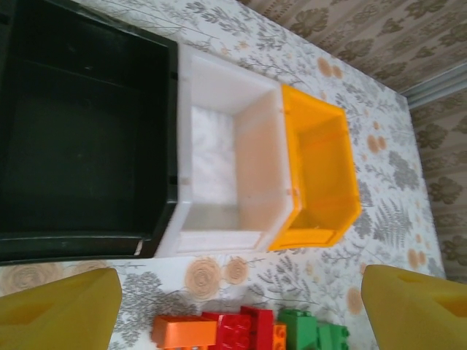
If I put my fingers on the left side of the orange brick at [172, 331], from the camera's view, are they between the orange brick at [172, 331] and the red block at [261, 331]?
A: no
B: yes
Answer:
A
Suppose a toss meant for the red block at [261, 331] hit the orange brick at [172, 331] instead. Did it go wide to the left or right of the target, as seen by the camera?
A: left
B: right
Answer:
A
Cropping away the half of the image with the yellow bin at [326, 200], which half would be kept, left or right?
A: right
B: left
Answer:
B
